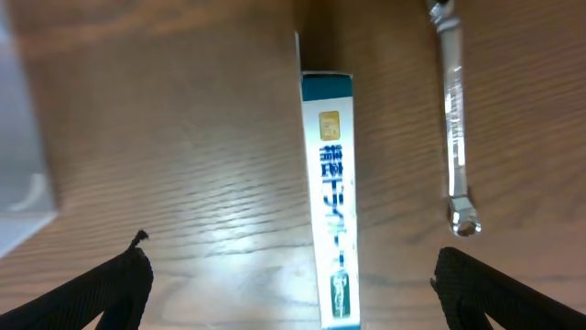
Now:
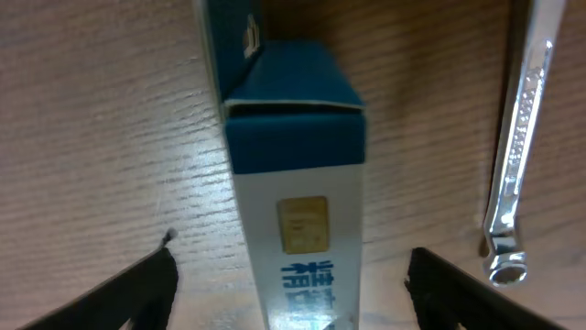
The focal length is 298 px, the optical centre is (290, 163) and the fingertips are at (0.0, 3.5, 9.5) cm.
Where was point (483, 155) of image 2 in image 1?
[437, 141]
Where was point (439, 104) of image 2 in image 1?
[402, 107]
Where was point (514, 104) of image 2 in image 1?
[446, 104]
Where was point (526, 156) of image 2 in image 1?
[463, 140]
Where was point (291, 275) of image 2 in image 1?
[323, 152]
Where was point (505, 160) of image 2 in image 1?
[450, 142]
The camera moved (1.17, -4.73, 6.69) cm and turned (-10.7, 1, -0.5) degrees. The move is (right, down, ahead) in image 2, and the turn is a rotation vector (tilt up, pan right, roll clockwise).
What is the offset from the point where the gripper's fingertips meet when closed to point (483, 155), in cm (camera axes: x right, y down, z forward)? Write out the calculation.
In image 1: (437, 141)
Lens distortion: small
With the camera's turn undone = (437, 141) rotated by (10.7, -1, 0.5) degrees = (436, 85)
Parallax in y = 85 - 155 = -70 px
Pixels from centre = 85 - 163 = -78 px
Depth = (focal length · move down - pixels from centre · move ahead) / parallax = (298 · (-4.73) - (-78) · 6.69) / (-70) = (-1409.54 - (-521.82)) / (-70) = -887.72 / (-70) = 12.7 cm
Right of the camera = (x - centre x) · depth / focal length = (483 - 290) · 12.7 / 298 = 8.2 cm
Down from the camera = (y - centre y) · depth / focal length = (155 - 163) · 12.7 / 298 = -0.3 cm
Offset = (right, down, depth) - fingertips = (8.2, -0.3, 12.7) - (0.0, 3.5, 9.5) = (8.2, -3.8, 3.2) cm
Between the fingers? no
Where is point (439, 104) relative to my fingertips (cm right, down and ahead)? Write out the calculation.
In image 1: (402, 107)
Lens distortion: small
With the camera's turn undone = (402, 107) rotated by (10.7, -1, 0.5) degrees = (403, 48)
Parallax in y = 48 - 104 = -56 px
Pixels from centre = 48 - 163 = -115 px
Depth = (focal length · move down - pixels from centre · move ahead) / parallax = (298 · (-4.73) - (-115) · 6.69) / (-56) = (-1409.54 - (-769.35)) / (-56) = -640.19 / (-56) = 11.4 cm
Right of the camera = (x - centre x) · depth / focal length = (439 - 290) · 11.4 / 298 = 5.7 cm
Down from the camera = (y - centre y) · depth / focal length = (104 - 163) · 11.4 / 298 = -2.3 cm
Offset = (right, down, depth) - fingertips = (5.7, -2.3, 11.4) - (0.0, 3.5, 9.5) = (5.7, -5.8, 1.9) cm
Between the fingers? no
